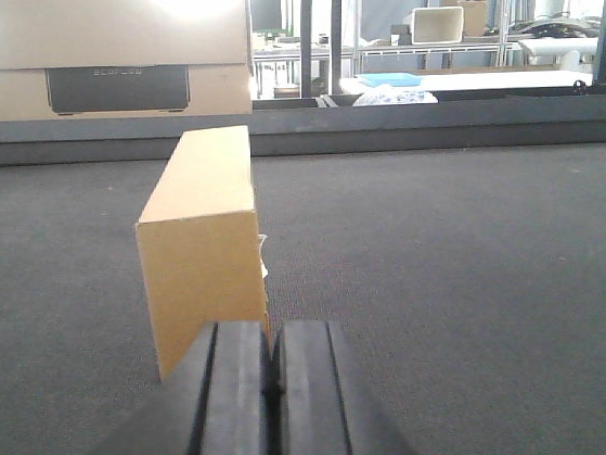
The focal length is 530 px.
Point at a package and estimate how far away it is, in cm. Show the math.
Position in the image: (202, 237)
Opposite edges: (140, 258), (260, 245)
Size in pixels = √((260 − 140)² + (258 − 245)²) = 121 px
Physical size ≈ 5.5 cm
Depth = focal length × physical size ÷ size in pixels = 530 × 5.5 ÷ 121 = 24.1 cm
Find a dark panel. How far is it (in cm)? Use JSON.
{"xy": [118, 89], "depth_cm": 95.9}
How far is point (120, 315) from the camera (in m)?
0.46
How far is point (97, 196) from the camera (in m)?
0.78
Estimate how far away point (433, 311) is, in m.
0.44
